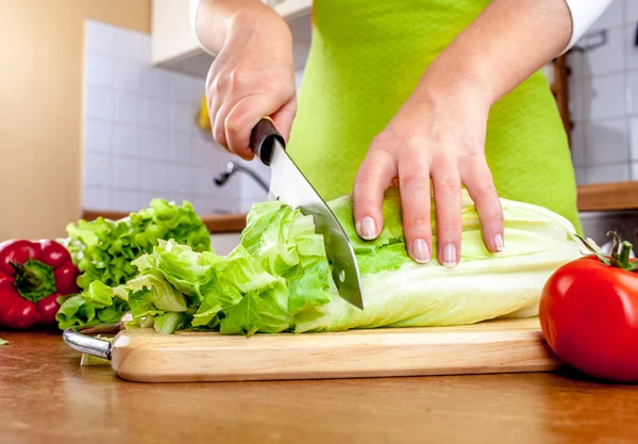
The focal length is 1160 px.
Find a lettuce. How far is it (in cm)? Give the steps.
Pixel: (308, 286)
Edges: (83, 295), (581, 252)
Span in the image = √((581 - 83)² + (295 - 252)²) = 500 px
True span ≈ 40.2 cm
Depth = focal length × true span / span in the image = 1160 × 40.2 / 500 = 93.3 cm
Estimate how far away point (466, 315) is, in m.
0.962
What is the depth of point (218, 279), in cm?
87.4
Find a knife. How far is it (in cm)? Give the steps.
Pixel: (307, 204)
Edges: (256, 126), (363, 307)
Span in the image = √((363 - 256)² + (307 - 126)²) = 210 px
True span ≈ 17.2 cm
Depth = focal length × true span / span in the image = 1160 × 17.2 / 210 = 95.0 cm
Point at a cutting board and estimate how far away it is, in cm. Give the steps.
Pixel: (335, 352)
Edges: (112, 359), (549, 349)
Span in the image = √((549 - 112)² + (359 - 349)²) = 437 px
True span ≈ 32.4 cm
Depth = focal length × true span / span in the image = 1160 × 32.4 / 437 = 86.0 cm
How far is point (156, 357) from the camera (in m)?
0.843
